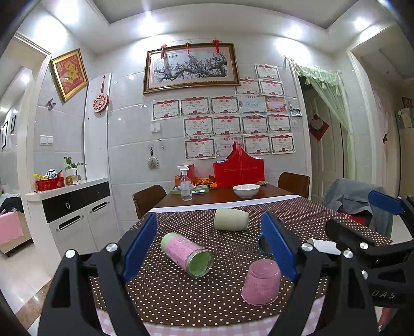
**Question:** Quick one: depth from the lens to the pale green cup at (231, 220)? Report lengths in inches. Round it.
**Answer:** Roughly 19 inches.

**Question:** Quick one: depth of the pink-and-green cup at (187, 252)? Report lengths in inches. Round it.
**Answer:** Roughly 12 inches.

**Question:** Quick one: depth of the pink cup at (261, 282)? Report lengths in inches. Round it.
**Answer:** Roughly 8 inches.

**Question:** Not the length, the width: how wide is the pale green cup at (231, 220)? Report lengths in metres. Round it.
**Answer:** Roughly 0.07 metres.

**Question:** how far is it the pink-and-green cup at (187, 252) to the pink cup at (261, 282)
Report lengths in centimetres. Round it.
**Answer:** Roughly 16 centimetres.

